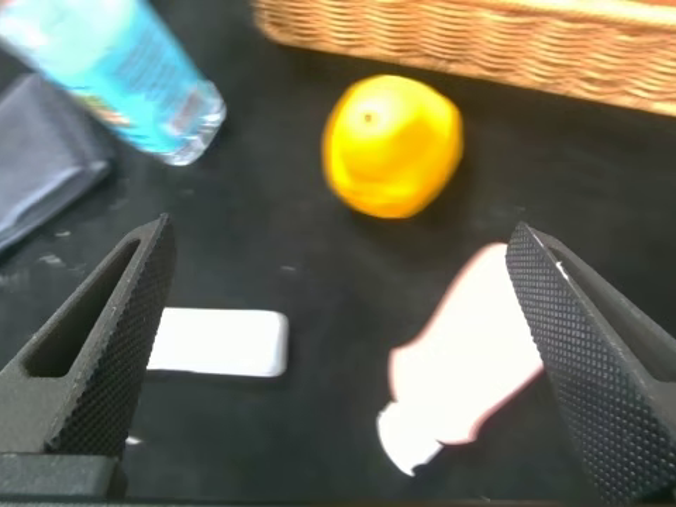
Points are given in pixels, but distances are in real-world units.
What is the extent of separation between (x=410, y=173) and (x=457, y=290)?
63mm

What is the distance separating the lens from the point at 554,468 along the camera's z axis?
221mm

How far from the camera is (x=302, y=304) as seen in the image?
10.32 inches

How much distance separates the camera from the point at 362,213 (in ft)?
0.881

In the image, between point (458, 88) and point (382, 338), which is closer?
point (382, 338)

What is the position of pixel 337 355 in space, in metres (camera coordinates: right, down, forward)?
(-0.001, 0.056, 0.252)

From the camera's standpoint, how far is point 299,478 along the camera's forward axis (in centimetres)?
24.1

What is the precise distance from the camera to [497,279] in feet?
0.723

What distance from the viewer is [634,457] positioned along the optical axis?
0.250 ft

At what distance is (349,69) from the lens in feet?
0.960

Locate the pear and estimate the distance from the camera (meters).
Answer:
[392,145], 0.200 meters

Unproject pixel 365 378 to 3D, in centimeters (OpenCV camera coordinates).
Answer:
(1.4, 6.7, 24.6)

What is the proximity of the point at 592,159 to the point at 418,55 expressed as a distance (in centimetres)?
11.3

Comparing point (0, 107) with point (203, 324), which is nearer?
point (203, 324)

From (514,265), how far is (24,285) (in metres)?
0.317

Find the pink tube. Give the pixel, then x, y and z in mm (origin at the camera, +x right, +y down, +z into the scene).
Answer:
[478,368], at (64, 52, 213)

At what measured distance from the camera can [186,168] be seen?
0.297 meters

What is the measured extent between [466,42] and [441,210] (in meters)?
0.091

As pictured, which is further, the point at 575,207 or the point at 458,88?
the point at 458,88
